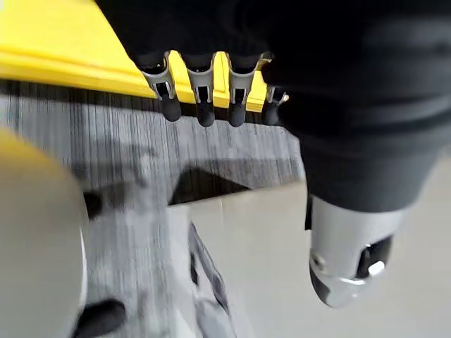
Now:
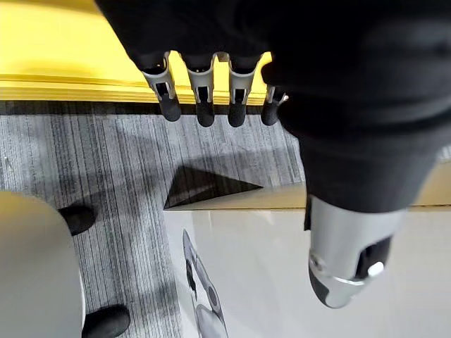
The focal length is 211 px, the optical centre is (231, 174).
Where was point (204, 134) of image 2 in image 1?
[212, 138]
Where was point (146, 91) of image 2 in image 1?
hidden
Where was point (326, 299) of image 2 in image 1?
on the gripper
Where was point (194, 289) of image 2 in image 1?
[196, 282]
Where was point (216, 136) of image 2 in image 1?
[223, 141]
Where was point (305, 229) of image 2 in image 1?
on the gripper
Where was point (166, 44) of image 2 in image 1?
on the gripper
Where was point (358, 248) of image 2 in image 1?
on the gripper
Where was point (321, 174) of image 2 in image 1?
on the gripper
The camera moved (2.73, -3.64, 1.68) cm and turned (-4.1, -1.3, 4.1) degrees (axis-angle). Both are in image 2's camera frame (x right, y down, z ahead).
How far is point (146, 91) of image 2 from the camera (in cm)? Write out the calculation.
Match in image 1: hidden, so can't triangulate
Estimated depth ≈ 39.8 cm
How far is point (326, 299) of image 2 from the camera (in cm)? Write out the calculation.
Match in image 1: it moves with the camera, so can't triangulate
Estimated depth ≈ 8.4 cm
